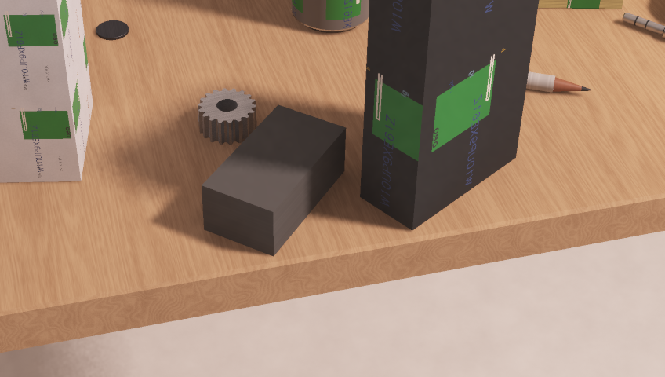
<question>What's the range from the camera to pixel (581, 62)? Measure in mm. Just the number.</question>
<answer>822</answer>
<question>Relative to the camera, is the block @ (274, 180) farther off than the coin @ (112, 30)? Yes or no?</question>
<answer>No.</answer>
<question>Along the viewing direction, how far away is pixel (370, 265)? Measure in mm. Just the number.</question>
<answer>694</answer>
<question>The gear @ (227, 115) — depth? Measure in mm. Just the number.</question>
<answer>744</answer>
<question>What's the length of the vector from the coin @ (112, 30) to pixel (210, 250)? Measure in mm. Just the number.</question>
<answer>219</answer>
